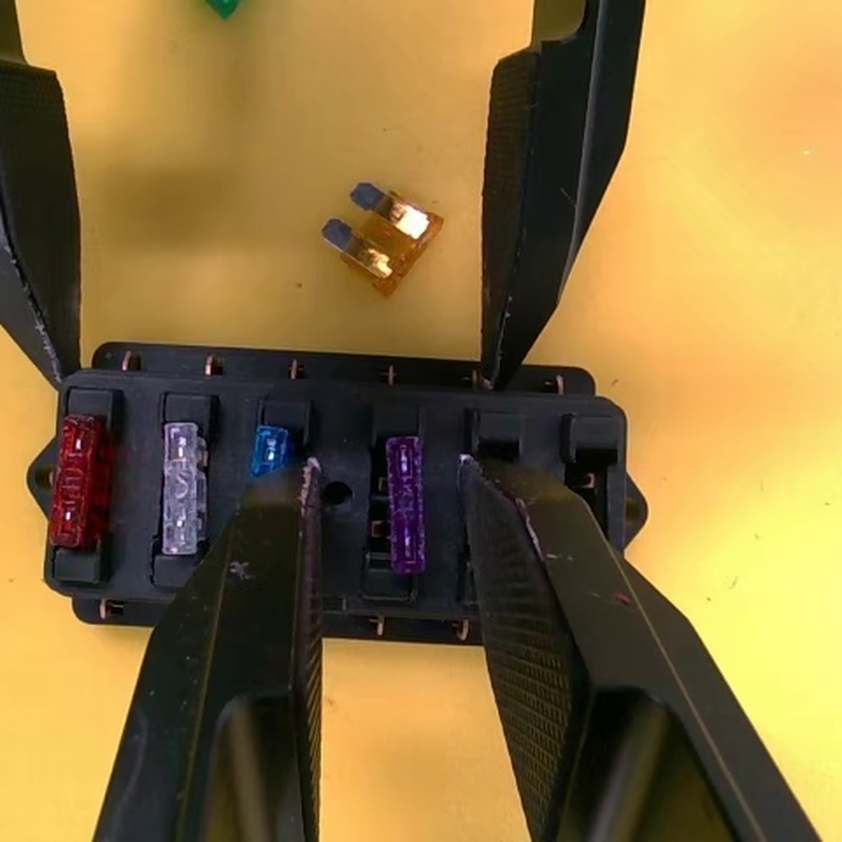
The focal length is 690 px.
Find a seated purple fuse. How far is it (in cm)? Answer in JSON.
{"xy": [404, 528], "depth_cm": 9.9}
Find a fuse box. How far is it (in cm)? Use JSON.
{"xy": [334, 500], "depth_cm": 10.8}
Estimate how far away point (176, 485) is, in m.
0.104
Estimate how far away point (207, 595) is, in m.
0.066
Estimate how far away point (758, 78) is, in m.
0.136
